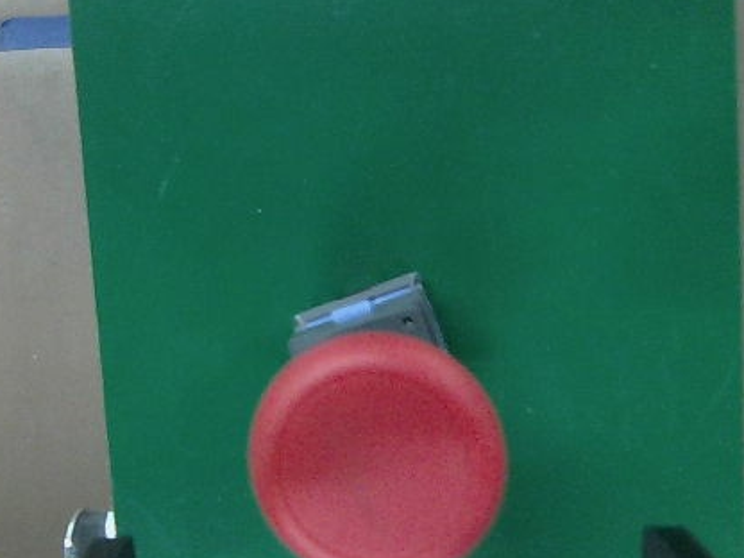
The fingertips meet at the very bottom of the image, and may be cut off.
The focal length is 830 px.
the red button lateral offset from the jaws ... 0.002 meters to the left
the red button up/down from approach axis (gripper frame) ... 0.021 meters up
